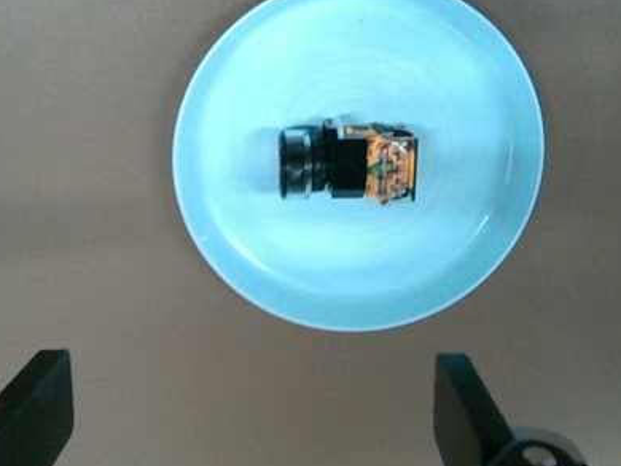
How far apart are the jaw tips and the orange switch? Tell me briefly.
Roughly 14.9 centimeters.
The distance from the gripper fingertips to the light blue plate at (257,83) is what? Tell me briefly.
The fingertips are 17.7 centimeters from the light blue plate.
